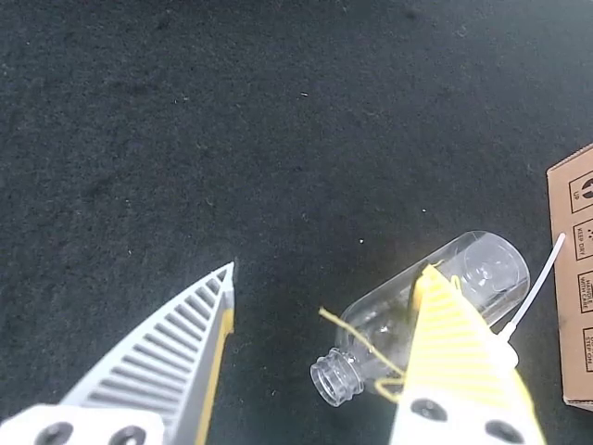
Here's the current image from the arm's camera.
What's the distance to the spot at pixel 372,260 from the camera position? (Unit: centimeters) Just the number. 21.4
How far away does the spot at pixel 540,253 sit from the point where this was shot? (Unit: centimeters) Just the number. 24.7
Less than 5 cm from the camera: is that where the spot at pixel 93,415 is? nope
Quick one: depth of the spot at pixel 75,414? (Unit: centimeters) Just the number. 7.3
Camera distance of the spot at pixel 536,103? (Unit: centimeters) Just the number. 30.0
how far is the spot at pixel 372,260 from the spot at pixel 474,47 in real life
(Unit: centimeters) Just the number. 19.5
